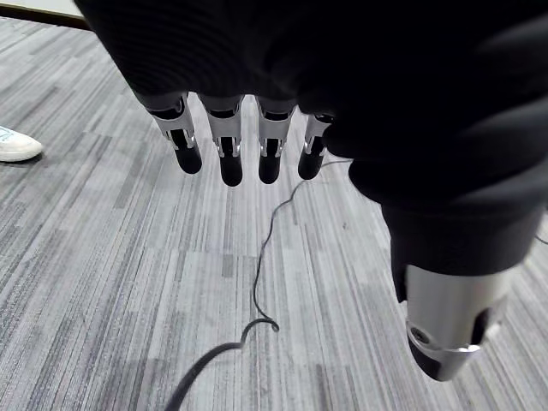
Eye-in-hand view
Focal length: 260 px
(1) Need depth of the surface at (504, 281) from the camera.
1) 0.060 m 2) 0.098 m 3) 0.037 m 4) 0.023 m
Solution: 1) 0.060 m
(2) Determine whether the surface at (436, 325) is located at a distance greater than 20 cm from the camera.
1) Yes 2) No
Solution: 2) No
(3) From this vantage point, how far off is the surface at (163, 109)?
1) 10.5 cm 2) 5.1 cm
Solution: 1) 10.5 cm
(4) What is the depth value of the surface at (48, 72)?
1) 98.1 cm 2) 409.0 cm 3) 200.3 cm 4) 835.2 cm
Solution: 1) 98.1 cm
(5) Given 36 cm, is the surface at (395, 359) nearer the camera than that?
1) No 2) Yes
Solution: 1) No
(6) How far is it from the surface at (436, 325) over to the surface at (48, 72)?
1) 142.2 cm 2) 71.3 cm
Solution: 1) 142.2 cm
